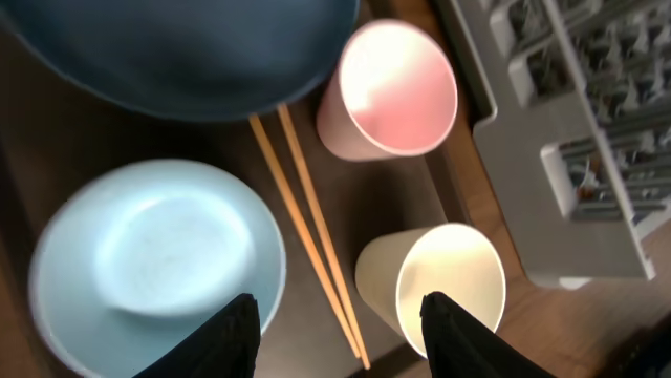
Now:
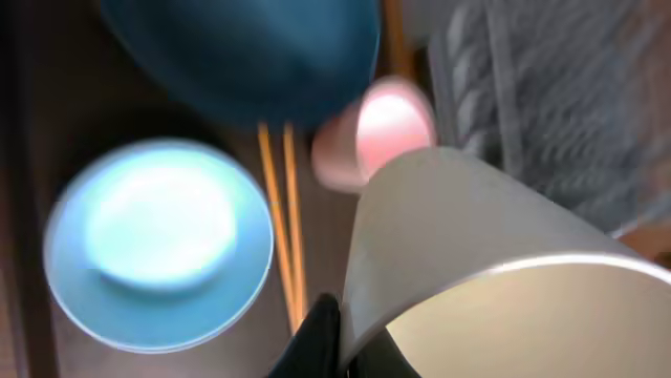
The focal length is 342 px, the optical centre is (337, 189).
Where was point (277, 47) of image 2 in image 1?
[250, 28]
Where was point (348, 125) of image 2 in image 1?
[334, 88]
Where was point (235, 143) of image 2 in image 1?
[230, 144]
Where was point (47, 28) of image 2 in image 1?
[14, 80]
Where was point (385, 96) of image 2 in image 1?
[370, 39]
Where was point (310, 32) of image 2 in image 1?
out of view
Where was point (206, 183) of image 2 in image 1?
[204, 194]
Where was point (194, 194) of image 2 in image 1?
[197, 209]
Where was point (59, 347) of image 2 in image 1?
out of view
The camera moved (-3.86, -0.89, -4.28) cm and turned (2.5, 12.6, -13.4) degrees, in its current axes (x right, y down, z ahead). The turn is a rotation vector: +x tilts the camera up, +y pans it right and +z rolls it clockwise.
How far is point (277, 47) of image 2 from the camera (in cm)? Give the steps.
In image 1: (250, 28)
Lens distortion: small
Without the rotation = (250, 28) rotated by (-2.5, -12.6, 13.4) degrees = (209, 10)
Shift in x = 209 - 277 = -68 px
Pixels from centre = 209 - 337 = -128 px
Depth = (focal length * move right - pixels from centre * move ahead) / shift = (342 * (-3.86) - (-128) * (-4.28)) / (-68) = (-1320.12 - 547.84) / (-68) = -1867.96 / (-68) = 27.5 cm
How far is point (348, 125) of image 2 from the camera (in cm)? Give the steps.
In image 1: (334, 88)
Lens distortion: small
Without the rotation = (334, 88) rotated by (-2.5, -12.6, 13.4) degrees = (281, 95)
Shift in x = 281 - 348 = -67 px
Pixels from centre = 281 - 337 = -56 px
Depth = (focal length * move right - pixels from centre * move ahead) / shift = (342 * (-3.86) - (-56) * (-4.28)) / (-67) = (-1320.12 - 239.68) / (-67) = -1559.8 / (-67) = 23.3 cm
